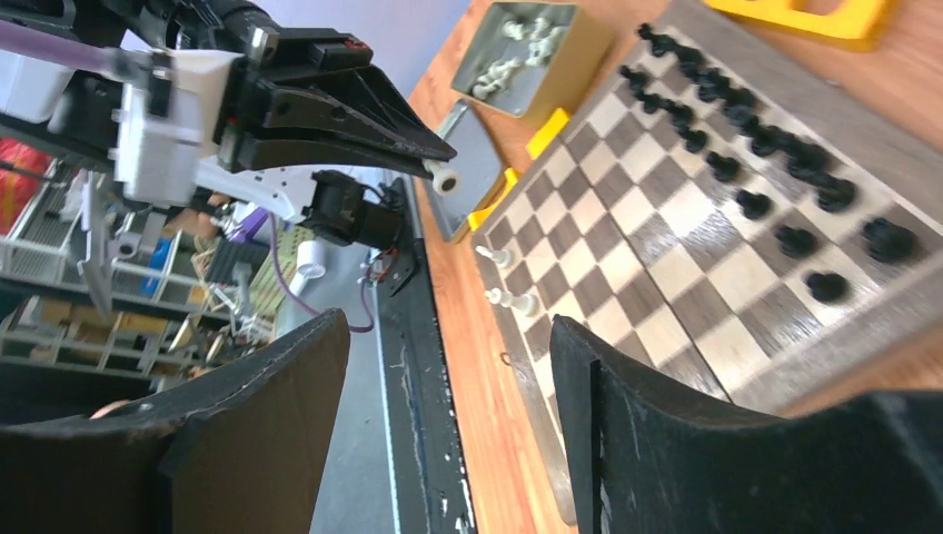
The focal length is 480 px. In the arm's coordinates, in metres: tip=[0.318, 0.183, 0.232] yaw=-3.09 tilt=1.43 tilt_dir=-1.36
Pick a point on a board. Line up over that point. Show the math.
Board: pixel (643, 258)
Where the gripper would land: (727, 403)
Error right in the image ≈ -0.032 m
Error up in the image ≈ 0.103 m
Image right, in the arm's axes = (cos(yaw), sin(yaw)) = (cos(-3.09), sin(-3.09)) = (-0.999, -0.052)
Image up, in the arm's axes = (-sin(yaw), cos(yaw)) = (0.052, -0.999)
Move = error right · image right + error up · image up = -0.032 · (-0.999, -0.052) + 0.103 · (0.052, -0.999) = (0.037, -0.101) m
Goal = tip + move = (0.318, 0.183) + (0.037, -0.101) = (0.355, 0.082) m
Length of the move = √(0.037² + (-0.101)²) = 0.108 m
Lined up before moving (within 0.02 m)? 0.108 ≥ 0.02, so no
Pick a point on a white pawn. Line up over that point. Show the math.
White pawn: pixel (522, 303)
Where the gripper would land: (727, 403)
Error right in the image ≈ -0.143 m
Error up in the image ≈ 0.105 m
Image right, in the arm's axes = (cos(yaw), sin(yaw)) = (cos(-3.09), sin(-3.09)) = (-0.999, -0.052)
Image up, in the arm's axes = (-sin(yaw), cos(yaw)) = (0.052, -0.999)
Move = error right · image right + error up · image up = -0.143 · (-0.999, -0.052) + 0.105 · (0.052, -0.999) = (0.148, -0.097) m
Goal = tip + move = (0.318, 0.183) + (0.148, -0.097) = (0.466, 0.086) m
Length of the move = √(0.148² + (-0.097)²) = 0.177 m
Lined up before moving (within 0.02 m)? 0.177 ≥ 0.02, so no
